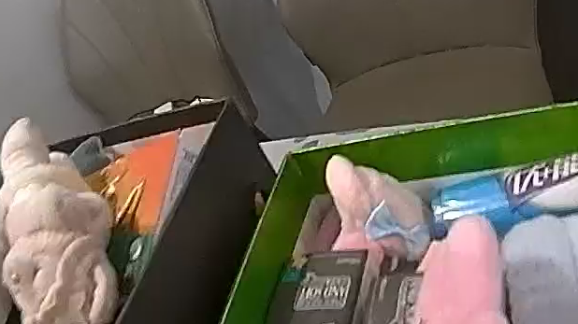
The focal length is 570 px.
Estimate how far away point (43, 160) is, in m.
0.29
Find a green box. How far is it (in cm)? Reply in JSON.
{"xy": [522, 137], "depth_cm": 26.1}
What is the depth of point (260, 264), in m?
0.28
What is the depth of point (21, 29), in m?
1.21
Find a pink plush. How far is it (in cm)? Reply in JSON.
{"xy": [355, 188], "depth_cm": 27.8}
